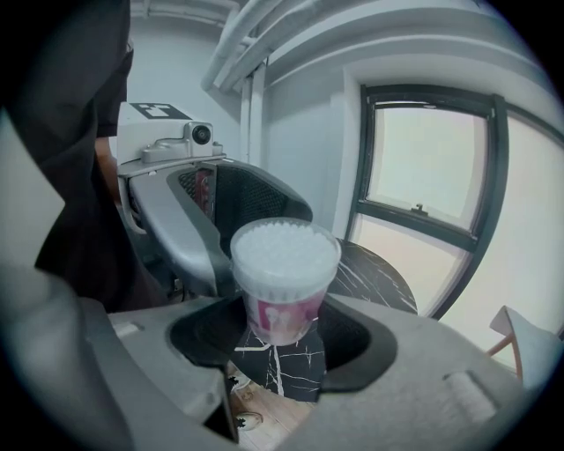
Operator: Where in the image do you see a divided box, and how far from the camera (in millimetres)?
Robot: not in this picture
Operator: Where in the image can you see the cotton swab container?
Robot: (x=285, y=290)
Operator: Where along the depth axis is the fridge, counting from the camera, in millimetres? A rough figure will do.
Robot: not in this picture
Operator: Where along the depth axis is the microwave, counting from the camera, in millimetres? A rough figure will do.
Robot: not in frame
